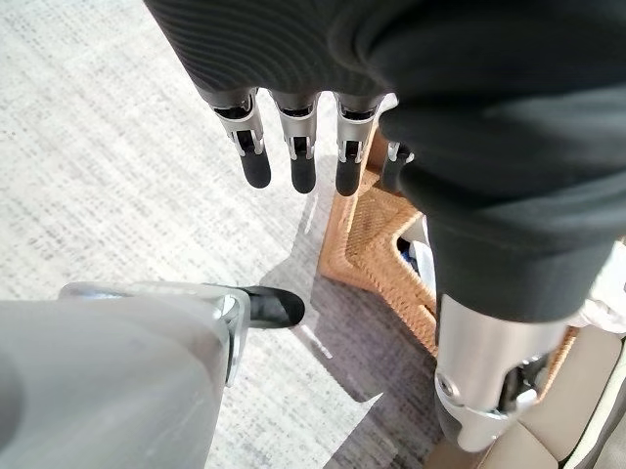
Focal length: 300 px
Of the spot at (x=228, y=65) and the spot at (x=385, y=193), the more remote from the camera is the spot at (x=385, y=193).
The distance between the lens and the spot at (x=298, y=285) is 548 mm.
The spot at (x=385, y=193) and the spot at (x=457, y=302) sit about 576 mm from each other.
